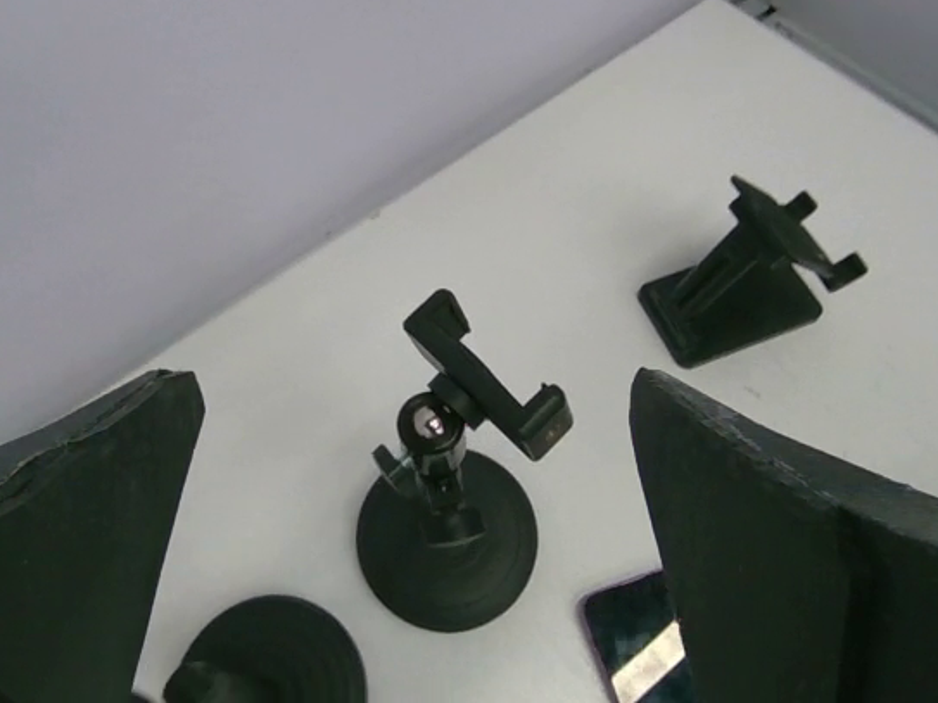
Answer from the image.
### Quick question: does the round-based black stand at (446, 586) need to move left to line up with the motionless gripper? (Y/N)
Y

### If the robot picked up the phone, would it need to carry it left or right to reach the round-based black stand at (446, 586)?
left

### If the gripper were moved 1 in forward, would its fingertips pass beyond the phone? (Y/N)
N

